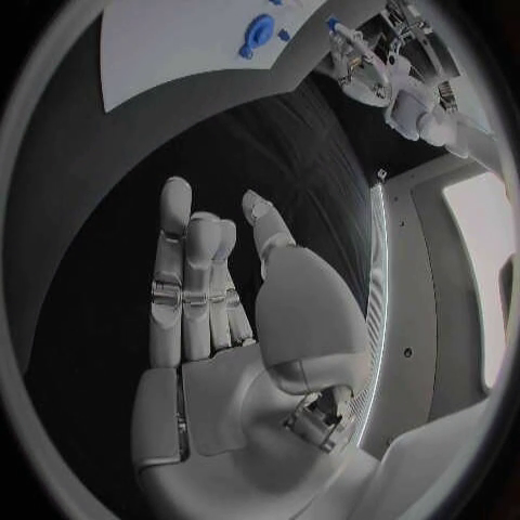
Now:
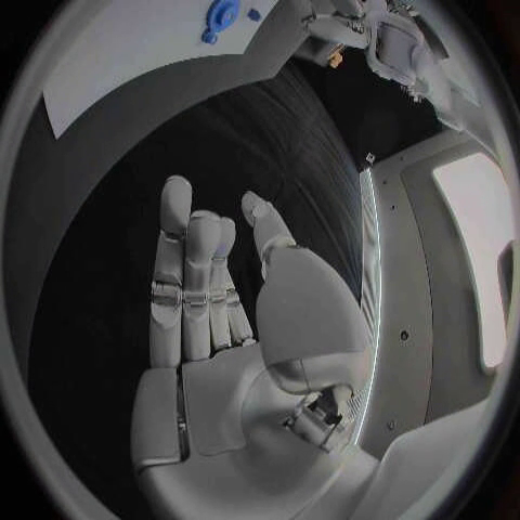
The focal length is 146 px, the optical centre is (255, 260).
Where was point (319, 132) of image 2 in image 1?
[332, 145]
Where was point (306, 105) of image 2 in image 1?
[320, 118]
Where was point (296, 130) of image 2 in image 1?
[310, 142]
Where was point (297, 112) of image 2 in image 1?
[312, 124]
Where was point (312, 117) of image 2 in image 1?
[326, 130]
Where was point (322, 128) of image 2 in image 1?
[335, 141]
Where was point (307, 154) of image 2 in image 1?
[320, 166]
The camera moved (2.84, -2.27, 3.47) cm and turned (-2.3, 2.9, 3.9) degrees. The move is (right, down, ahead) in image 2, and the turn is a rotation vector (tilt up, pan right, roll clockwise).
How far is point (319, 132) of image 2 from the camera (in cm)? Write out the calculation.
In image 1: (332, 145)
Lens distortion: too large to triangulate
Estimated depth: about 146.1 cm
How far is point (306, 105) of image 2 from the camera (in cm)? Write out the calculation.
In image 1: (320, 118)
Lens distortion: too large to triangulate
Estimated depth: about 140.9 cm
